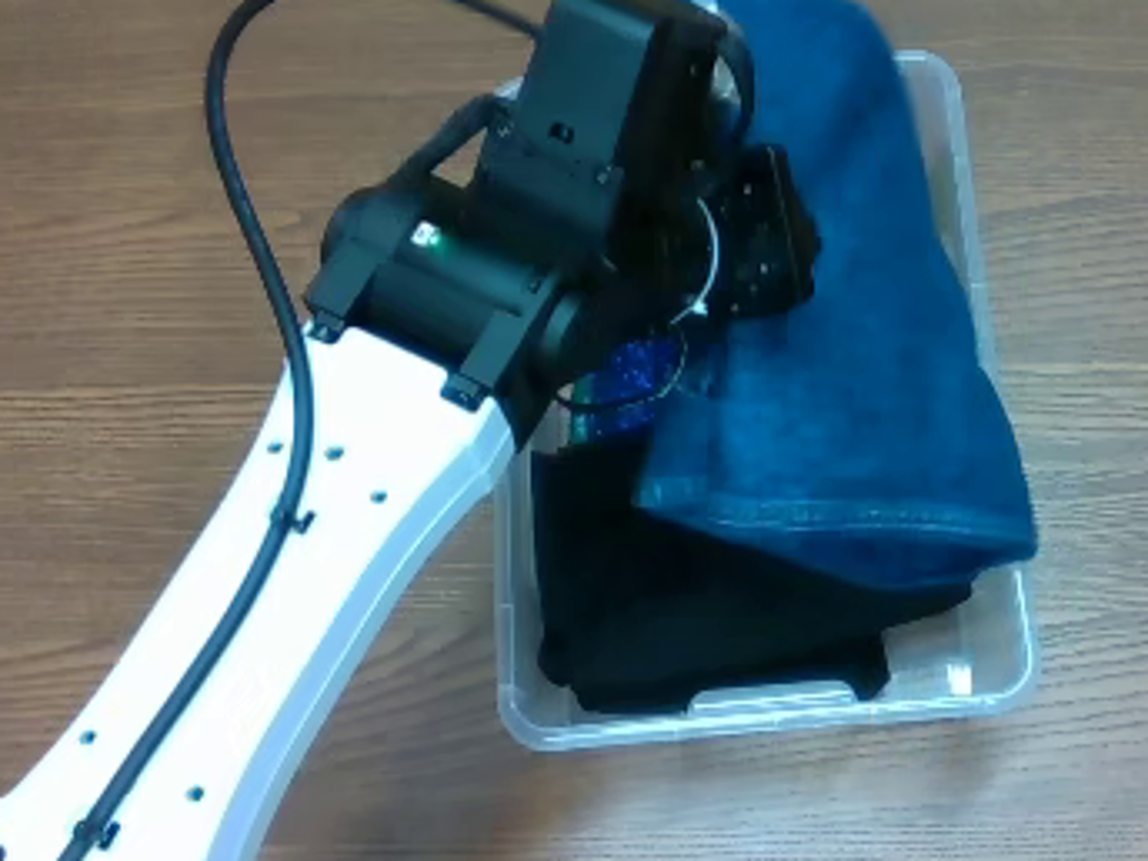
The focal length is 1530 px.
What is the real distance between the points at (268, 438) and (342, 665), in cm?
6.9
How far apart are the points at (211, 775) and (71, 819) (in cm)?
3.6
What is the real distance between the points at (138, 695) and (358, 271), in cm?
13.5
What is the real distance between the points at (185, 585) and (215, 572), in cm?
0.9
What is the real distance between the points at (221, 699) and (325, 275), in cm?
12.7
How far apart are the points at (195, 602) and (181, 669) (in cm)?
1.9
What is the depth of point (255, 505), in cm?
43.0
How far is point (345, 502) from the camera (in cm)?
43.0
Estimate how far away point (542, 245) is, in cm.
46.1
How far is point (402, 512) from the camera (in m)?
0.436
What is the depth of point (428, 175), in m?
0.476
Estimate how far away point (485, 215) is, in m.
0.466
